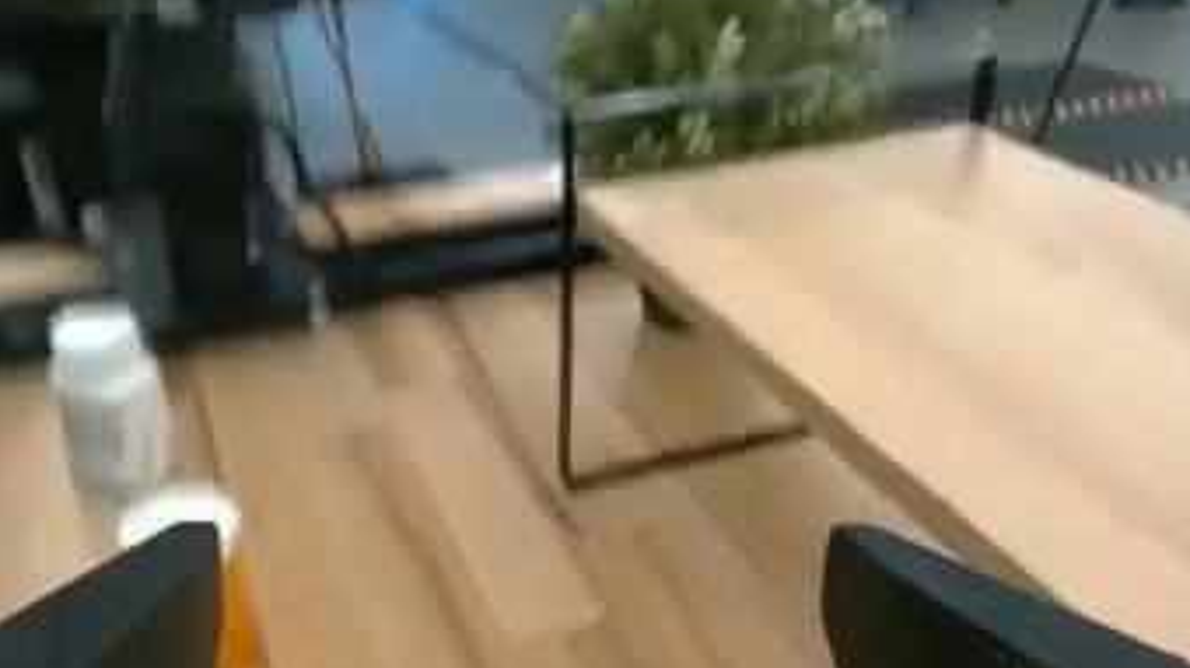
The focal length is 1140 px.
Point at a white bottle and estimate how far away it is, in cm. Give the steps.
Position in the image: (106, 382)
Edge pixels: (60, 411), (163, 387)
Apparent size = √((163 − 60)² + (411 − 387)²) = 106 px
Physical size ≈ 4.6 cm
Depth = focal length × physical size ÷ apparent size = 1140 × 4.6 ÷ 106 = 49.5 cm
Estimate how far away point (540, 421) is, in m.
0.591
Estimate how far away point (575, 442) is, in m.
0.573
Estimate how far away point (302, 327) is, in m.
0.695
